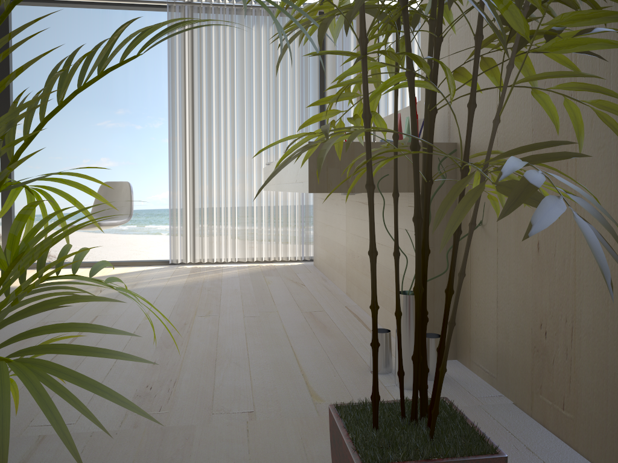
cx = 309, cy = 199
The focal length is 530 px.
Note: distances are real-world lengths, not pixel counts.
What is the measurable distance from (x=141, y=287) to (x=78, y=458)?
301 centimetres

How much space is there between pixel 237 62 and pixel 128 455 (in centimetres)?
347

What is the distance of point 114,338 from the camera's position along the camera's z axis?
2.20 m

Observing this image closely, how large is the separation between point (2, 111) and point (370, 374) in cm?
367

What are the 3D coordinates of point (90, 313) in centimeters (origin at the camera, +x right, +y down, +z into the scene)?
(-108, 56, 265)

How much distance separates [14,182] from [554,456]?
4.09ft

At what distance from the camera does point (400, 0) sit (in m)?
0.73

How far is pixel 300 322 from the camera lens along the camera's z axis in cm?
244

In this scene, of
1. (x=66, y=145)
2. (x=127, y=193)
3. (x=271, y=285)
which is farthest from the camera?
(x=66, y=145)

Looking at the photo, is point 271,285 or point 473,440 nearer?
point 473,440

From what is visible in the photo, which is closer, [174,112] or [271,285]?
[271,285]

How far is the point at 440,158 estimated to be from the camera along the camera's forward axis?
188 centimetres

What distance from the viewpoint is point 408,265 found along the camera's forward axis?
6.57ft

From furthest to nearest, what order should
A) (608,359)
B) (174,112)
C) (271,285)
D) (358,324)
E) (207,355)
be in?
(174,112), (271,285), (358,324), (207,355), (608,359)

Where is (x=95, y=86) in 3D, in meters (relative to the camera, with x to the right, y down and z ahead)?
(-5.51, -2.91, 13.76)

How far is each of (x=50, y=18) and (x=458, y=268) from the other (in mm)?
14222

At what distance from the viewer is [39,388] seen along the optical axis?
1.66 ft

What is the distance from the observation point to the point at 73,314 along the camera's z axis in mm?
2611

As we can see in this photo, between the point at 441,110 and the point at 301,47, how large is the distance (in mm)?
2492

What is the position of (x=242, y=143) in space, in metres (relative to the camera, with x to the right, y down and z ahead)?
(-0.53, -0.45, 4.25)

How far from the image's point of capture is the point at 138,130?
14.1m

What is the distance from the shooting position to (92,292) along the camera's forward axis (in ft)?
10.4

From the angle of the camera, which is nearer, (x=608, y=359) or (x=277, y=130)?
(x=608, y=359)
